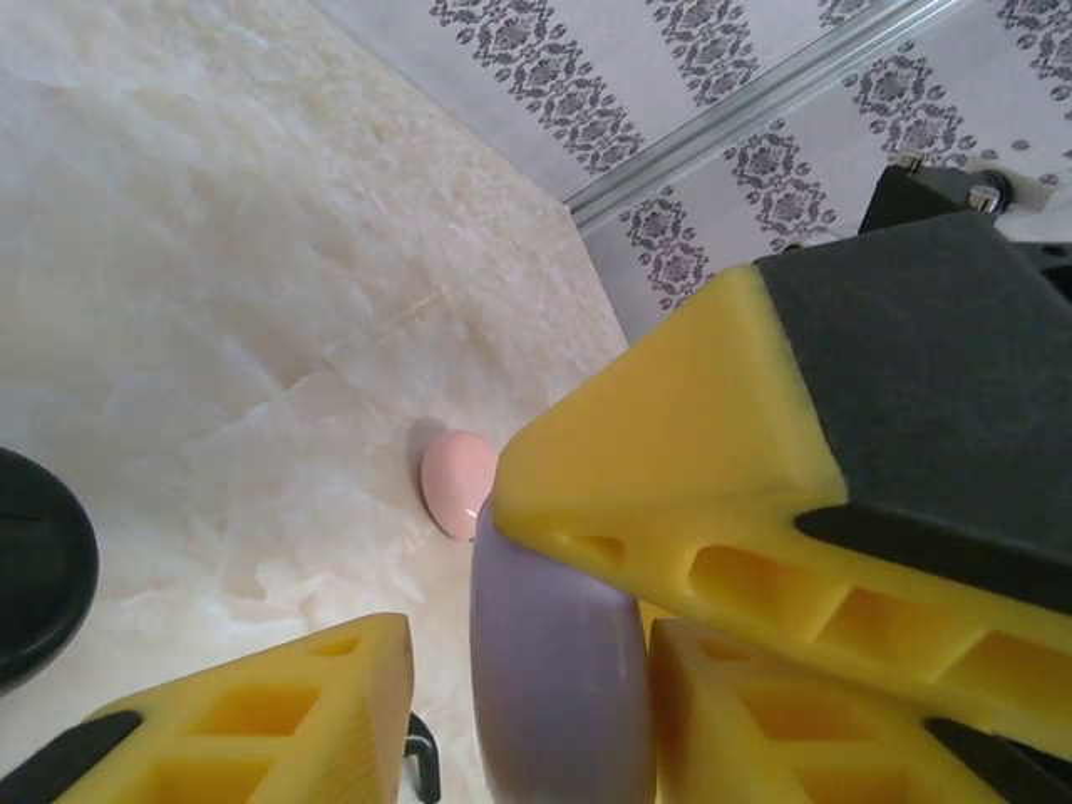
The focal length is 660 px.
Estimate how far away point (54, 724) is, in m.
0.13
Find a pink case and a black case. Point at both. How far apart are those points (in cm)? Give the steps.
Pink case: at (456, 483), depth ≈ 26.3 cm
Black case: at (30, 561), depth ≈ 12.1 cm
Offset across the image ≈ 6.5 cm
Depth offset = 26.3 − 12.1 = 14.2 cm
Distance = √(offset across the image² + depth offset²) = √(6.5² + 14.2²) = 15.6 cm
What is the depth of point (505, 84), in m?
0.56
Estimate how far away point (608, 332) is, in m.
0.64
